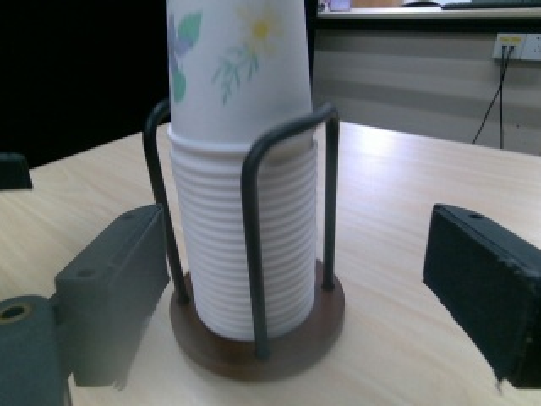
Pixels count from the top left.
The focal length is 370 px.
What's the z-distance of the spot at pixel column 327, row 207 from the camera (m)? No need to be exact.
0.20m
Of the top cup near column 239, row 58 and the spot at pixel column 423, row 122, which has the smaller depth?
the top cup near column 239, row 58
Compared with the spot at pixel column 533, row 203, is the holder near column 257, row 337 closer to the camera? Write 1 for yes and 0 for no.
1
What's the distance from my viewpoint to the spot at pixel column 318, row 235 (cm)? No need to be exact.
30cm
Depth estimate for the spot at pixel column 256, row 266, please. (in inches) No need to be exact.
6in
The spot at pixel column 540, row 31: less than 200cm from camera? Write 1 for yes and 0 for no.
1
